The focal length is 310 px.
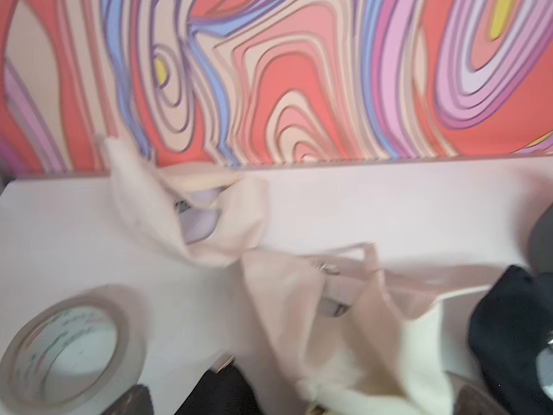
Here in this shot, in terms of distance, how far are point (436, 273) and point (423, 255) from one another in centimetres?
2.8

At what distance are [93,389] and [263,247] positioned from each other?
21.8 centimetres

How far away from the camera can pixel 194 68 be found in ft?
1.45

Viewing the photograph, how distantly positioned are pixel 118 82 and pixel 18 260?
9.49 inches

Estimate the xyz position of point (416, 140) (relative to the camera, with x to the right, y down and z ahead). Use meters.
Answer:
(0.260, -0.114, 0.556)

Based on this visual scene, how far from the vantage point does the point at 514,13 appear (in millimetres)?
436

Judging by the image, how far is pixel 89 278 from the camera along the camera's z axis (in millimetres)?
363

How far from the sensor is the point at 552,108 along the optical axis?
53.8 cm

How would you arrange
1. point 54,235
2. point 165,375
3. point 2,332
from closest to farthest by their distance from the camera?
point 165,375, point 2,332, point 54,235

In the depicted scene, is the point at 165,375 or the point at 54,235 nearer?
the point at 165,375

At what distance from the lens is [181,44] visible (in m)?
0.42

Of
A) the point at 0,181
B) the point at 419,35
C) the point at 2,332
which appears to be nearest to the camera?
the point at 2,332

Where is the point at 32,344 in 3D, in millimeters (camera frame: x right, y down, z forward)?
(-209, 111, 274)

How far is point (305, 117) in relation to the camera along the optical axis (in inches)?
19.88

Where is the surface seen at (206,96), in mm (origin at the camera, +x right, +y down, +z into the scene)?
(-99, -149, 466)

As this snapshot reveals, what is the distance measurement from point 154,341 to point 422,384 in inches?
10.04

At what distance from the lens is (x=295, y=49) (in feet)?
1.45

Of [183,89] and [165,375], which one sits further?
[183,89]

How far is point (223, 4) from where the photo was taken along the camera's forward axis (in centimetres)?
40.0

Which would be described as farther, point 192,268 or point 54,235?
point 54,235

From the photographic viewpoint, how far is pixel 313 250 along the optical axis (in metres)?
0.40

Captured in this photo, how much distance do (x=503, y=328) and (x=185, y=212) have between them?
1.264ft

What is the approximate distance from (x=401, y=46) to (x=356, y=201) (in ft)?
0.72
